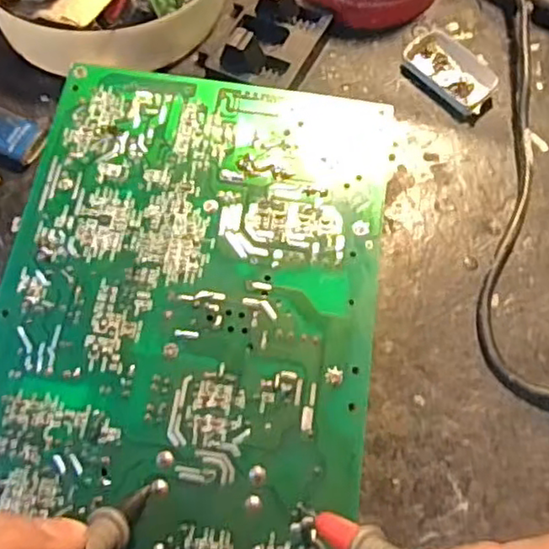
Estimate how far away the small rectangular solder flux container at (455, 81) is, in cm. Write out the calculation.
Endpoints: (411, 41), (490, 106)
Actual size ≈ 5.5 cm
Size in the image = √((490 − 411)² + (106 − 41)²) = 102 px
Focal length ≈ 650 px
Depth = focal length × actual size / size in the image = 650 × 5.5 / 102 = 35.0 cm
